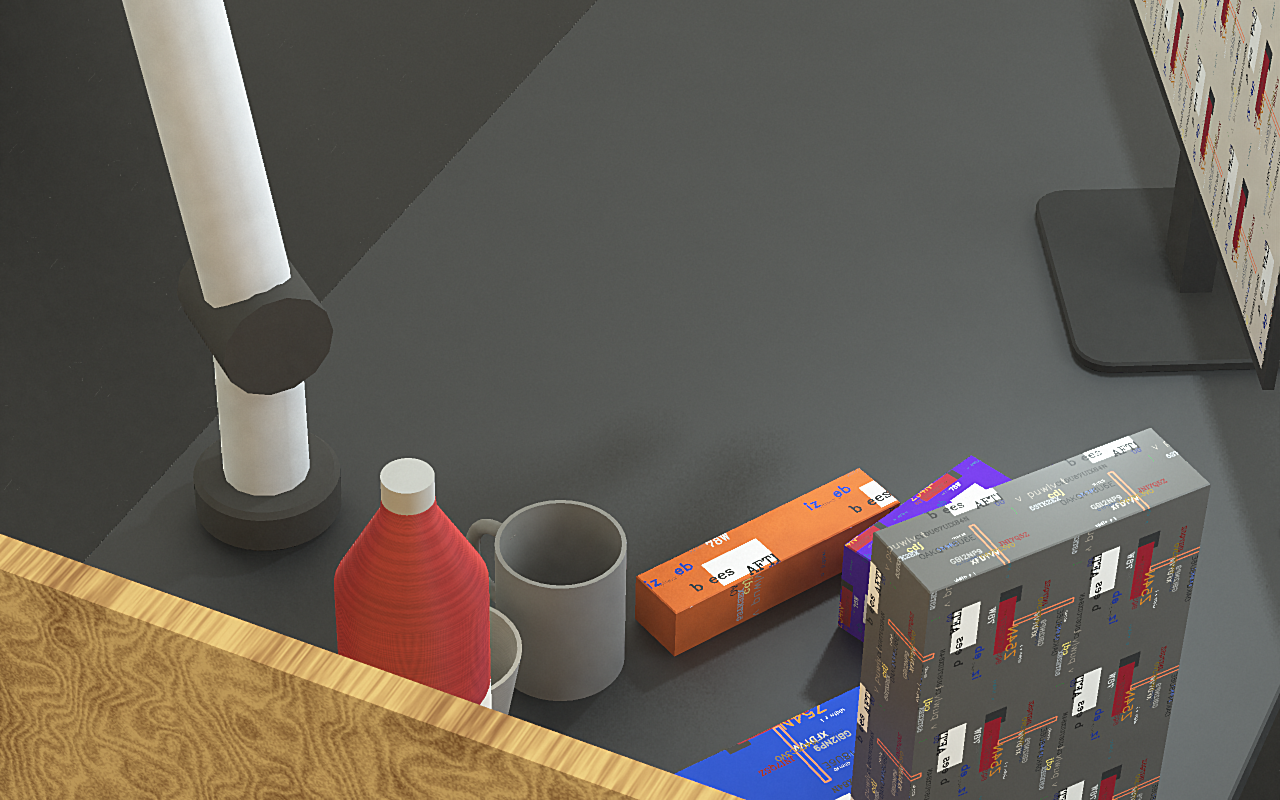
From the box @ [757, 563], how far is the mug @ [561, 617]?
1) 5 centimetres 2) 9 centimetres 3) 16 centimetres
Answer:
3)
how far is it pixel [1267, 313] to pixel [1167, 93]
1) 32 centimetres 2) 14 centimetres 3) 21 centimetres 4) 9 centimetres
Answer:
1)
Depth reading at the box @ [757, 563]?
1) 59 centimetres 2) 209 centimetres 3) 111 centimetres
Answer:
2)
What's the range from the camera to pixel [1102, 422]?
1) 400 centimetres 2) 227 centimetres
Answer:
2)
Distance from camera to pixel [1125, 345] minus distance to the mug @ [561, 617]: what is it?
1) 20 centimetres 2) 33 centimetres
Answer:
2)
